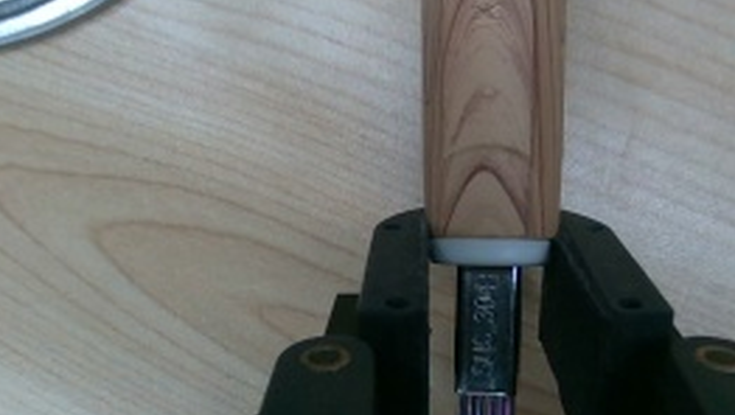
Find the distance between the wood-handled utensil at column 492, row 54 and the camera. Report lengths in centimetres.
8.4 cm
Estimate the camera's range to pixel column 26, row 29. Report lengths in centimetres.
13.8 cm
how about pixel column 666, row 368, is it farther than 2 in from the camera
yes
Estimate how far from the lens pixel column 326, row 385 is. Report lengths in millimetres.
66 mm
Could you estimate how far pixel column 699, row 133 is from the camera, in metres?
0.116 m
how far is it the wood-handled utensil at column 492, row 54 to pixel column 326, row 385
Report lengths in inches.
2.0 in
